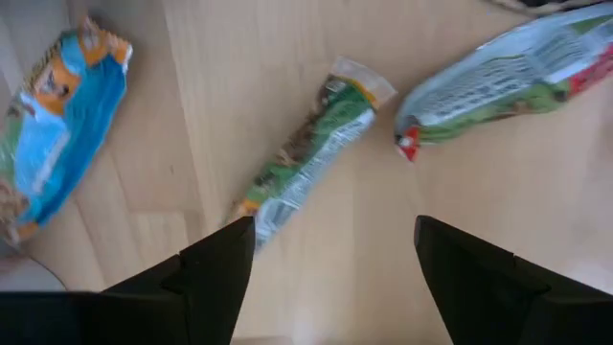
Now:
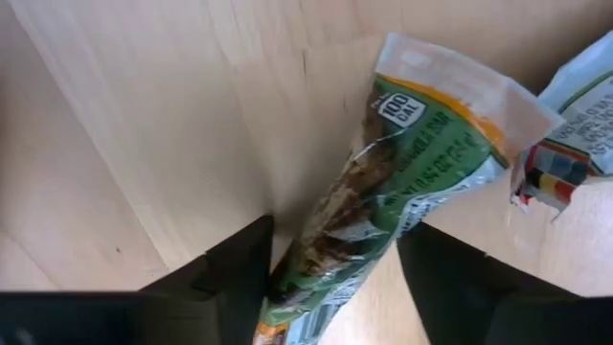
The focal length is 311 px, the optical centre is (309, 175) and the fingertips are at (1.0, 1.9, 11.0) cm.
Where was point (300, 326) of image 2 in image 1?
[265, 209]
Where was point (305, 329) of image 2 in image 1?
[269, 213]
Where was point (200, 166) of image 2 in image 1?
[239, 122]
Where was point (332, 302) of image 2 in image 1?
[287, 203]
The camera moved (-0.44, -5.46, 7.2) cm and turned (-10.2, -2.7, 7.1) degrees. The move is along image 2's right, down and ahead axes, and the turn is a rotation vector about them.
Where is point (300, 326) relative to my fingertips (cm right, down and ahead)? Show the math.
Same point in image 1: (265, 209)
Lens distortion: small
With the camera's turn undone = (265, 209) rotated by (10.2, 2.7, -7.1) degrees = (281, 158)
Disparity in y = 158 - 326 = -168 px
Pixels from centre = 158 - 175 = -17 px
Depth = (focal length × move down - pixels from centre × move ahead) / disparity = (311 × (-5.46) - (-17) × 7.2) / (-168) = (-1698.06 - (-122.4)) / (-168) = -1575.66 / (-168) = 9.4 cm
Right of the camera = (x - centre x) × depth / focal length = (300 - 309) × 9.4 / 311 = -0.3 cm
Down from the camera = (y - centre y) × depth / focal length = (326 - 175) × 9.4 / 311 = 4.6 cm
Offset = (right, down, depth) - fingertips = (-0.3, 4.6, 9.4) - (1.0, 1.9, 11.0) = (-1.3, 2.7, -1.6) cm
Between the fingers? no
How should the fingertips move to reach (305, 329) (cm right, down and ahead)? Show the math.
Same point in image 1: (269, 213)
Lens distortion: small
With the camera's turn undone = (269, 213) rotated by (10.2, 2.7, -7.1) degrees = (286, 161)
Disparity in y = 161 - 329 = -168 px
Pixels from centre = 161 - 175 = -14 px
Depth = (focal length × move down - pixels from centre × move ahead) / disparity = (311 × (-5.46) - (-14) × 7.2) / (-168) = (-1698.06 - (-100.8)) / (-168) = -1597.26 / (-168) = 9.5 cm
Right of the camera = (x - centre x) × depth / focal length = (305 - 309) × 9.5 / 311 = -0.1 cm
Down from the camera = (y - centre y) × depth / focal length = (329 - 175) × 9.5 / 311 = 4.7 cm
Offset = (right, down, depth) - fingertips = (-0.1, 4.7, 9.5) - (1.0, 1.9, 11.0) = (-1.1, 2.8, -1.5) cm
Between the fingers? no
